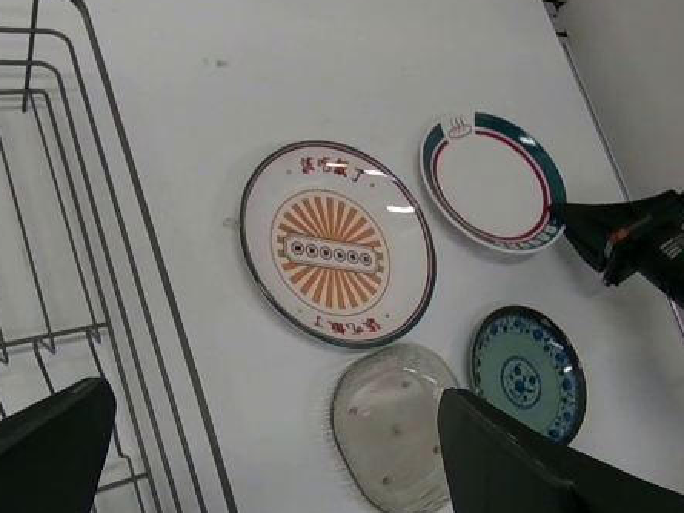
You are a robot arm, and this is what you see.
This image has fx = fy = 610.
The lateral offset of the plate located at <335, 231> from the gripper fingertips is 3.9 cm to the right.
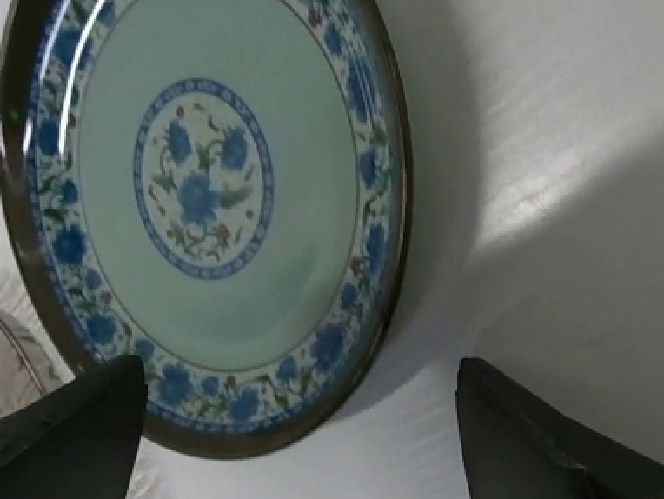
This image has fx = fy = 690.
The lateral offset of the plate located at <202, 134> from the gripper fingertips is 2.7 cm to the left.
